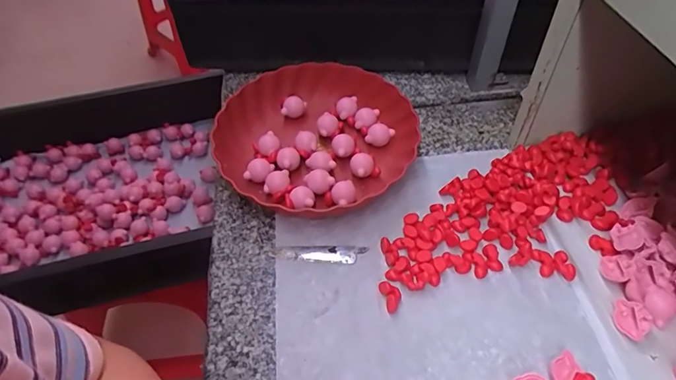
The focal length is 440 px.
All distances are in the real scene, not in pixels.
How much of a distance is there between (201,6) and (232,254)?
31.6cm

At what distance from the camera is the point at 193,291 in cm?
75.3

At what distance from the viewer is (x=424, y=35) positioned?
62.3 centimetres

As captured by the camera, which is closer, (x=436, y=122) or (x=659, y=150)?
(x=659, y=150)

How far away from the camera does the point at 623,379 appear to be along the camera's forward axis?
0.383m

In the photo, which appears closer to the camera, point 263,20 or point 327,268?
point 327,268

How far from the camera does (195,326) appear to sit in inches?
37.95

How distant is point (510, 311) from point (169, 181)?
2.110 ft

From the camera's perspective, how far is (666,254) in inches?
16.47

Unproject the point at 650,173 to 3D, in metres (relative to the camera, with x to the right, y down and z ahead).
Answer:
(0.344, -0.018, 0.483)

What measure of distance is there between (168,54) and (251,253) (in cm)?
189.8

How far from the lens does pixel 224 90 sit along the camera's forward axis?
25.79 inches

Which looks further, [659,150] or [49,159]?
[49,159]

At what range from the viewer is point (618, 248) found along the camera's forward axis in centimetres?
42.9

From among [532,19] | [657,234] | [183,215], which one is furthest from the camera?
[183,215]

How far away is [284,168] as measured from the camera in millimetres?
529

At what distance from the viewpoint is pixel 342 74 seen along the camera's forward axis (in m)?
0.608

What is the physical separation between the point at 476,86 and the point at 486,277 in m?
0.302

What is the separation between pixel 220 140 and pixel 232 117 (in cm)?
4.9

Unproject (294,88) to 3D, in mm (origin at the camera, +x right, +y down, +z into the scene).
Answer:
(-60, -139, 604)

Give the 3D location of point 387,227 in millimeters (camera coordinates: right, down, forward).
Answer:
(54, 42, 486)

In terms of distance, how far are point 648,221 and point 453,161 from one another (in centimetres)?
21.4

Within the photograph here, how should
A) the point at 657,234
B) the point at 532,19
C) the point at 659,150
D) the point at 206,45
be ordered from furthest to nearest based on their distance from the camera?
the point at 206,45 → the point at 532,19 → the point at 659,150 → the point at 657,234
